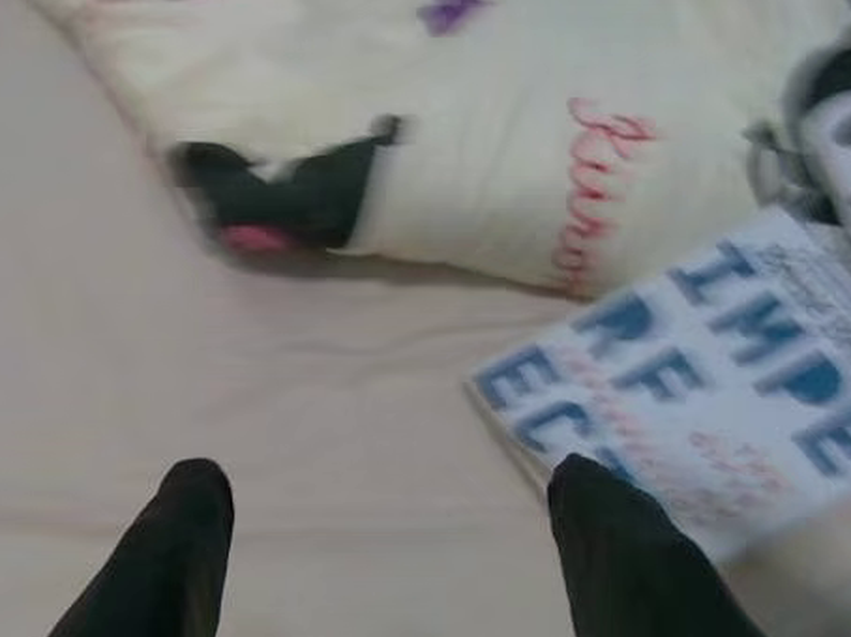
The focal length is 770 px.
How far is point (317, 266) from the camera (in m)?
0.47
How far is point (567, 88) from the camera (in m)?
0.42
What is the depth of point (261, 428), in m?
0.41
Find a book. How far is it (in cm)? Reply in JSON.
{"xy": [745, 385], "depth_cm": 38.5}
